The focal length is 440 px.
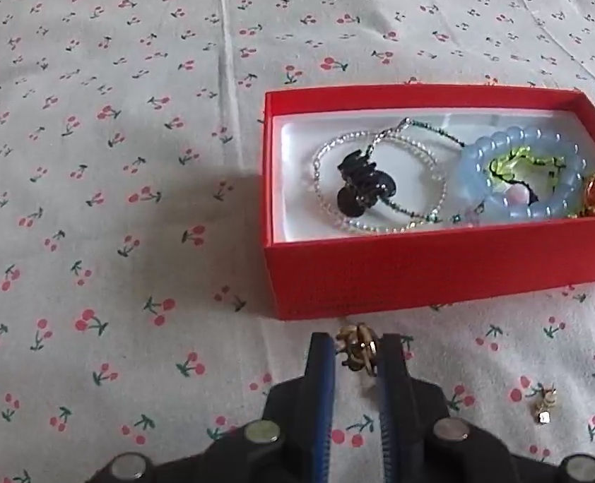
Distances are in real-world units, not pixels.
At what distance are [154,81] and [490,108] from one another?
0.221 m

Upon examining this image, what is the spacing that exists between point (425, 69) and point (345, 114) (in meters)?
0.105

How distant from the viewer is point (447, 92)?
200 millimetres

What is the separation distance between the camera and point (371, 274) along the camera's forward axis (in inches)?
6.44

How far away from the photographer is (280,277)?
6.38 inches

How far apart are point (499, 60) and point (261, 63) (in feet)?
0.586

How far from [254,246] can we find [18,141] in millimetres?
204

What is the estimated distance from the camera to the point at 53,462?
0.489 ft

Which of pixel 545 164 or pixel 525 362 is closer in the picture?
pixel 525 362

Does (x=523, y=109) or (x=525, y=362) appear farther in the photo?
(x=523, y=109)

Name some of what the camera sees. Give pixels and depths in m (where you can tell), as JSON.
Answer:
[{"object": "blue bead bracelet", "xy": [521, 176]}, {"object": "red box", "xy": [442, 268], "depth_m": 0.164}]

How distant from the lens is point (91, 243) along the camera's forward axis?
0.690ft

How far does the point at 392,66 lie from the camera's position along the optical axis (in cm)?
27.3

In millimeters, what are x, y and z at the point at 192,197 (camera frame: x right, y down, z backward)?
(-56, -23, -226)

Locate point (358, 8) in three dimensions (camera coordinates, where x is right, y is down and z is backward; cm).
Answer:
(4.6, -19.2, -32.0)

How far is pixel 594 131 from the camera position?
0.617ft

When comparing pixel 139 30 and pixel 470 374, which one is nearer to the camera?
pixel 470 374

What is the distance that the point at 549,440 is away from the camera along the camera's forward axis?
147 millimetres
